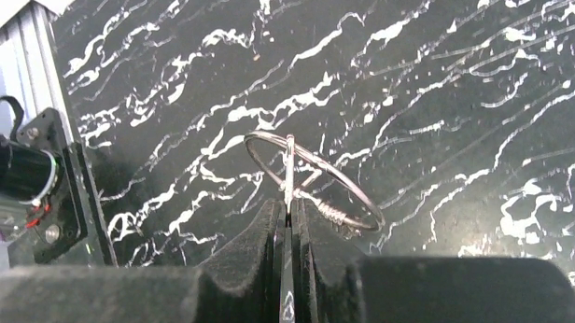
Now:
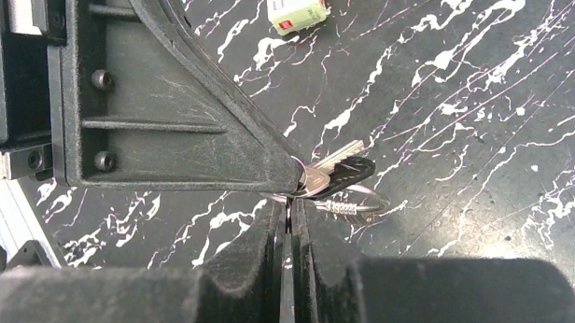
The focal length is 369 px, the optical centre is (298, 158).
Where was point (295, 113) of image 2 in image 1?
[343, 20]
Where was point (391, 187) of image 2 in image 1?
[429, 106]
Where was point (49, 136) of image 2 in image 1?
out of view
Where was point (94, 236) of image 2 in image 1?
[111, 113]
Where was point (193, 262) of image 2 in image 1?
[202, 151]
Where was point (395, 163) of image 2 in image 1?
[439, 82]
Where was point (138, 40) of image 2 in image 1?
out of view
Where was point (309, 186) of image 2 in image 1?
moved
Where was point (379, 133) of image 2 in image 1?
[429, 50]
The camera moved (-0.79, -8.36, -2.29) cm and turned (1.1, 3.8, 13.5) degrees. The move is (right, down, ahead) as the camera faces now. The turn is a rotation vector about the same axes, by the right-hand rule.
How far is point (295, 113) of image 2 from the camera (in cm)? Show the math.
Match in image 1: (343, 20)
Lens distortion: small
With the camera's turn undone = (343, 20) rotated by (-1.1, -3.8, -13.5) degrees = (286, 25)
Disparity in y = 25 - 113 = -88 px
Pixels from centre = 25 - 158 = -133 px
Depth = (focal length * move down - pixels from centre * move ahead) / disparity = (369 * (-8.36) - (-133) * (-2.29)) / (-88) = (-3084.84 - 304.57) / (-88) = -3389.41 / (-88) = 38.5 cm
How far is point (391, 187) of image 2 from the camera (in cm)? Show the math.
Match in image 1: (429, 106)
Lens distortion: small
With the camera's turn undone = (429, 106) rotated by (-1.1, -3.8, -13.5) degrees = (387, 88)
Disparity in y = 88 - 187 = -99 px
Pixels from centre = 88 - 158 = -70 px
Depth = (focal length * move down - pixels from centre * move ahead) / disparity = (369 * (-8.36) - (-70) * (-2.29)) / (-99) = (-3084.84 - 160.3) / (-99) = -3245.14 / (-99) = 32.8 cm
